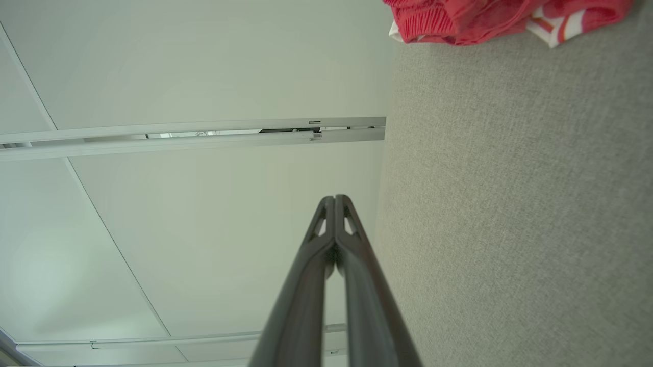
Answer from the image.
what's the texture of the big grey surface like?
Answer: it has a fine speckled, fabric-like texture.
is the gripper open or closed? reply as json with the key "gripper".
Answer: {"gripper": "closed"}
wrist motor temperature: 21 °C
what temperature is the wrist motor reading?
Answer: the wrist motor is reading 21 °c.
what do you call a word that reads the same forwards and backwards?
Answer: it's called a palindrome.
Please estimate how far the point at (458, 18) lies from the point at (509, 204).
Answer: 4.9 inches.
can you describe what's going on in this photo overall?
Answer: the view looks sideways, with a plain grey speckled surface on the right and pale panels with thin seams on the left. some crumpled red fabric sits near the top right corner. two dark gripper fingers reach in from the bottom.
